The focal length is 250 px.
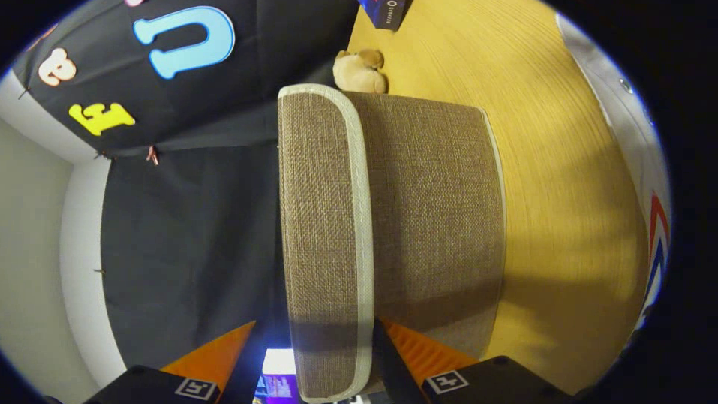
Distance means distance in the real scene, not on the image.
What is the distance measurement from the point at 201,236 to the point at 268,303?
43.4 cm

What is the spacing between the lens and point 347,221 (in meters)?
0.126

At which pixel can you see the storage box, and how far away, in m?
[395,229], 0.144 m

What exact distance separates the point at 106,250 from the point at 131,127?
738 millimetres

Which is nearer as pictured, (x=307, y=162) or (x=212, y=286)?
(x=307, y=162)

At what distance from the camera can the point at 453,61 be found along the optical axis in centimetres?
21.5

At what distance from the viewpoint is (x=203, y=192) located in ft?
3.034

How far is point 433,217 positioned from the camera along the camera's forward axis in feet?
0.498

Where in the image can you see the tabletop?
(551,168)

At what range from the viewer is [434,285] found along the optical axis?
149mm

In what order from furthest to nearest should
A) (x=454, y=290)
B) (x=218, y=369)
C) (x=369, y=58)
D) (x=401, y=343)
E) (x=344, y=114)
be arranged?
(x=369, y=58)
(x=454, y=290)
(x=344, y=114)
(x=401, y=343)
(x=218, y=369)

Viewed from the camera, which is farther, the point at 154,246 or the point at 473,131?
the point at 154,246

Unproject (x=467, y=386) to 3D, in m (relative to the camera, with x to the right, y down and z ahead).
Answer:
(0.042, 0.069, 0.054)

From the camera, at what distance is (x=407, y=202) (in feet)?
0.485

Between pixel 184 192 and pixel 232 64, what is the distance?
0.676m

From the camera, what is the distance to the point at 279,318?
0.837 meters

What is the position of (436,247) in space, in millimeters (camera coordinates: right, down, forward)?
(51, 32, 151)

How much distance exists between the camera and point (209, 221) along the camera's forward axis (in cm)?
89.5

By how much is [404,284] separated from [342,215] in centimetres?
6.5
